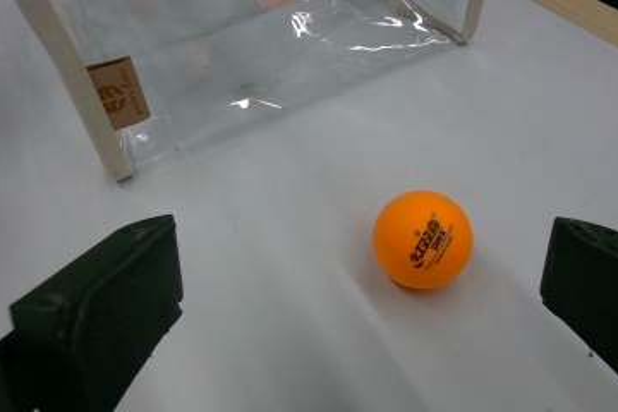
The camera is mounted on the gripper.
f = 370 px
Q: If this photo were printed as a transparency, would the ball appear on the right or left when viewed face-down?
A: Left
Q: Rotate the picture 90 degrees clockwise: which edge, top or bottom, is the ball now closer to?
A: Bottom
